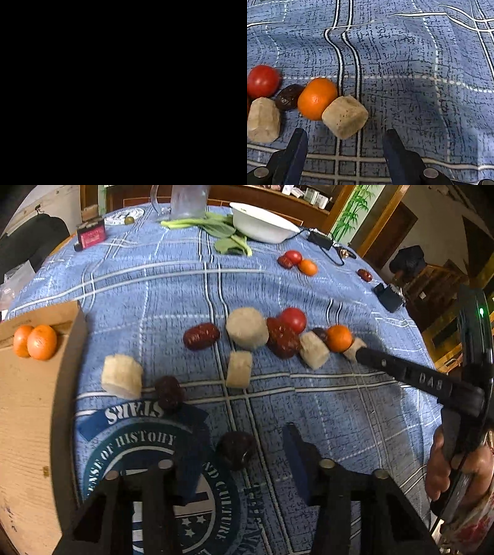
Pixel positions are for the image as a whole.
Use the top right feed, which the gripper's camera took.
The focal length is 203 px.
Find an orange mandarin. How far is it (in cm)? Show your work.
Location: (317, 98)
Edge pixels: (303, 116), (330, 79)
Size in pixels = √((330 − 303)² + (116 − 79)²) = 46 px
Physical size ≈ 3.4 cm
Distance = focal length × physical size ÷ size in pixels = 203 × 3.4 ÷ 46 = 15.0 cm
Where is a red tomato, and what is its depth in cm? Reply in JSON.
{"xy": [262, 82], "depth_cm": 16.8}
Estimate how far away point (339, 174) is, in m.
0.137
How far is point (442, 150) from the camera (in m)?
0.129
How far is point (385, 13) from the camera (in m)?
0.204
